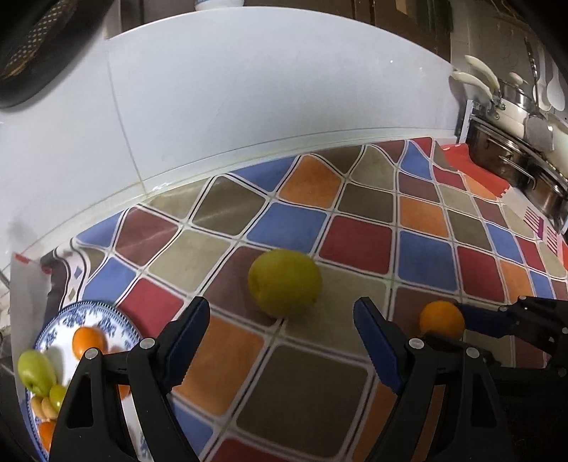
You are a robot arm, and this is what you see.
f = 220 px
Range to point (315, 376)?
[1] 123 mm
[2] 241 mm
[3] 915 mm
[4] 469 mm
=> 1
How far does the camera sit from point (436, 255)?
[1] 354 mm
[2] 1261 mm
[3] 188 mm
[4] 668 mm
=> 3
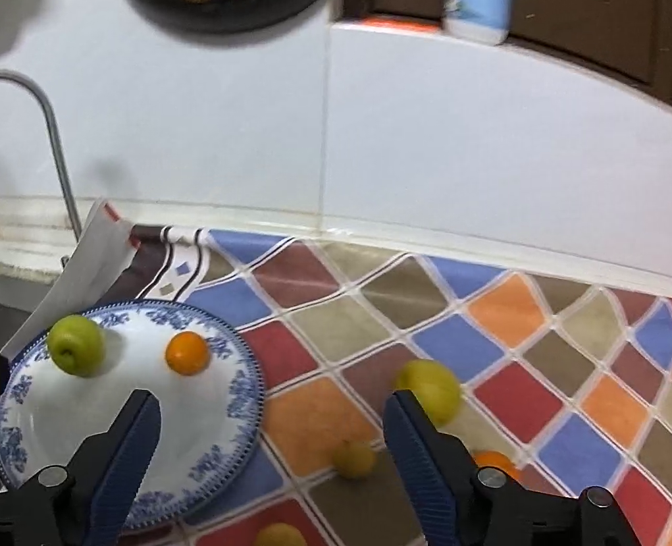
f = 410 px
Range to point (48, 158)?
[1] 69 mm
[2] 388 mm
[3] 218 mm
[4] 123 mm
=> 2
How far does the camera sit from point (321, 331)?
[1] 186 mm
[2] 355 mm
[3] 677 mm
[4] 1291 mm
=> 2
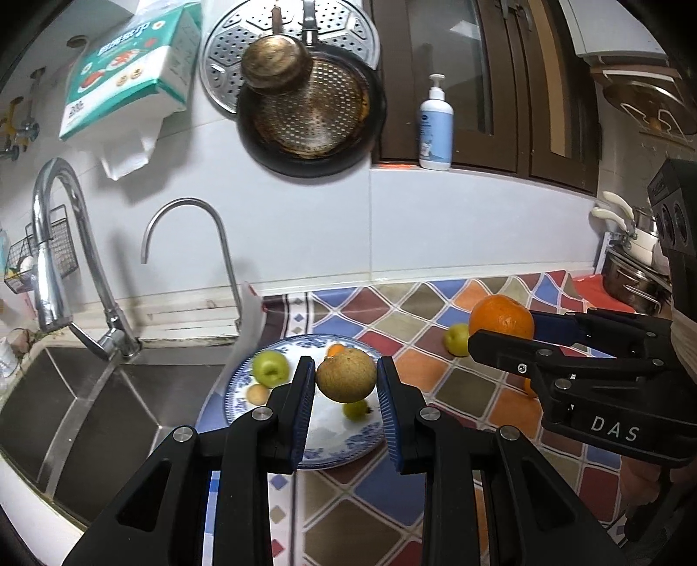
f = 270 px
Range to point (363, 402)?
[1] 163 mm
[2] 280 mm
=> 2
How far does the camera sit from point (199, 409)?
[1] 193 mm
[2] 316 mm
[3] 849 mm
[4] 518 mm
=> 2
